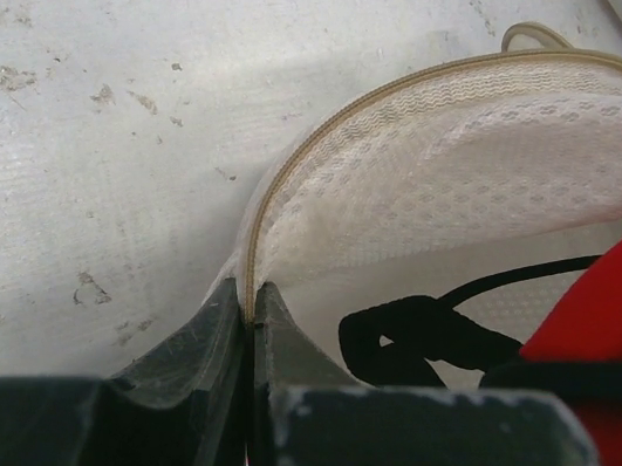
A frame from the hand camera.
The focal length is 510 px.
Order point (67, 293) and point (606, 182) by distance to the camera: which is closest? Point (606, 182)
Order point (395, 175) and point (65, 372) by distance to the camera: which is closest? Point (395, 175)
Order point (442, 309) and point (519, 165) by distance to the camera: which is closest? Point (519, 165)
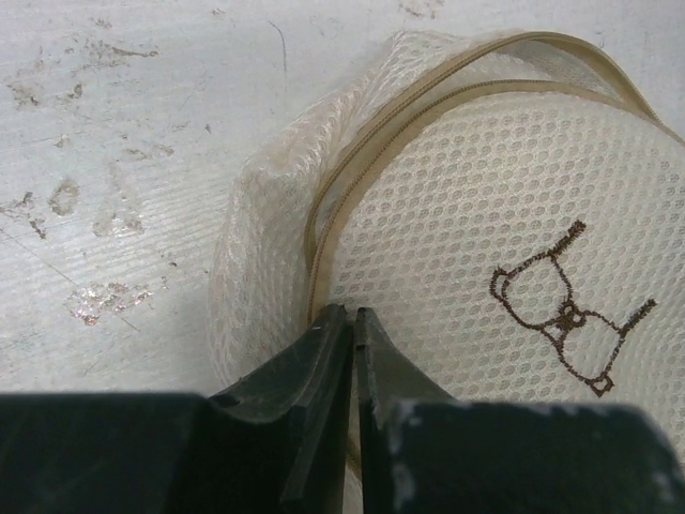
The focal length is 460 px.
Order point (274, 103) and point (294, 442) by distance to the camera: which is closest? Point (294, 442)
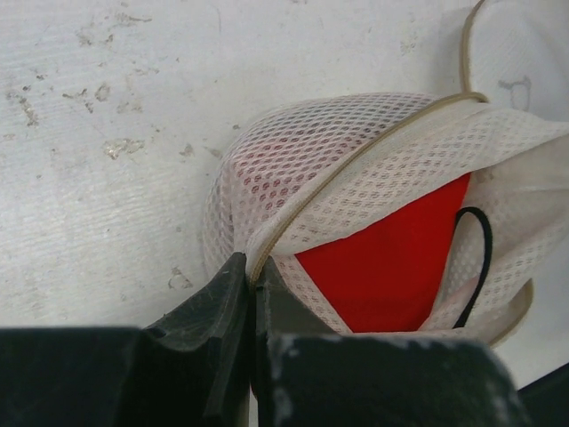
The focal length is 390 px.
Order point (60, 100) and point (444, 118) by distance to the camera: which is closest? Point (444, 118)
